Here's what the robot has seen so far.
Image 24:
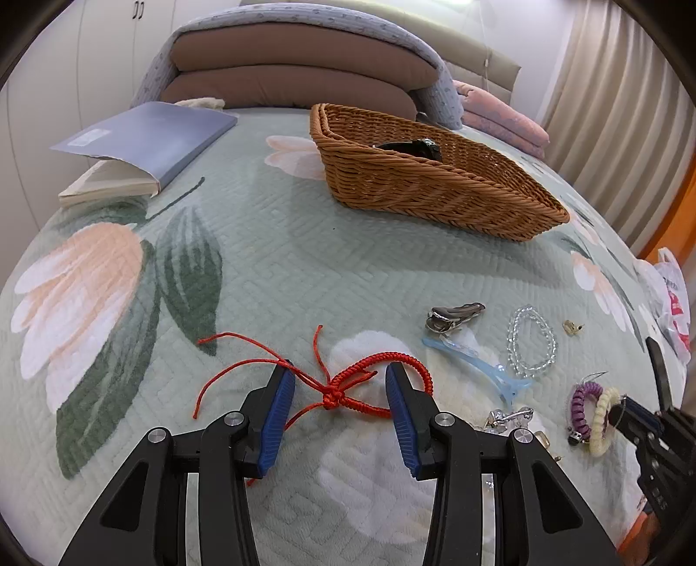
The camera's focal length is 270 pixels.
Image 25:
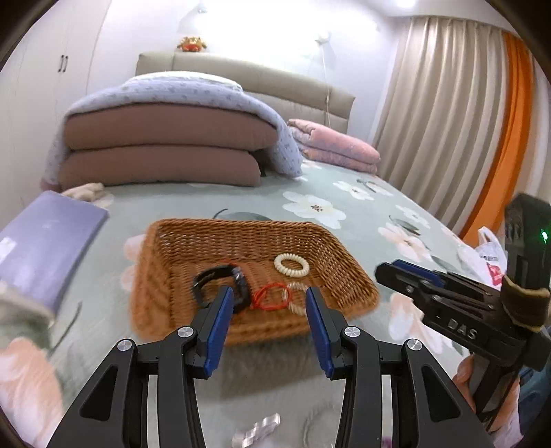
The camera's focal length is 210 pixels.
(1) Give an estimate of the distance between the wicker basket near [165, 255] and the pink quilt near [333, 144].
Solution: 1195 millimetres.
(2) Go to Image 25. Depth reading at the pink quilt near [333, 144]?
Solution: 1171 millimetres.
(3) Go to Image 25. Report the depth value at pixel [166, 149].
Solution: 465 millimetres.
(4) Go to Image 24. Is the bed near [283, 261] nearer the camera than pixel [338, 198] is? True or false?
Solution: True.
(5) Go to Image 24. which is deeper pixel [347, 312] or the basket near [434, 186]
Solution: The basket near [434, 186].
